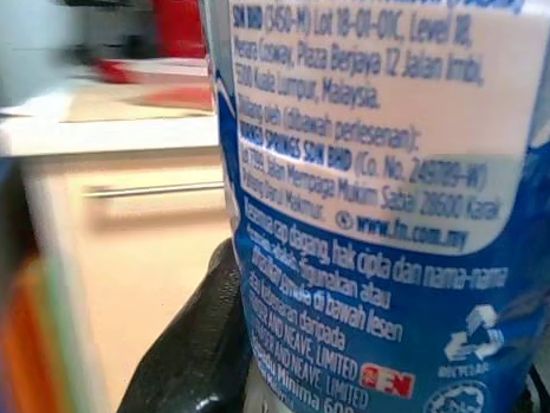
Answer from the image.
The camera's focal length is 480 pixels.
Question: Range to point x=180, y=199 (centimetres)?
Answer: 61.4 cm

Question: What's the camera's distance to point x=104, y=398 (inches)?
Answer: 27.7 in

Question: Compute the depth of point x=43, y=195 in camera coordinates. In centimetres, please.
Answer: 57.9 cm

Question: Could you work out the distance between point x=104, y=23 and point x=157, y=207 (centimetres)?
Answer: 49.1 cm

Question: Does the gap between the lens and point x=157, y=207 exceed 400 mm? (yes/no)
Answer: Yes

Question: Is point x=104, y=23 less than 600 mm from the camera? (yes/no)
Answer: No

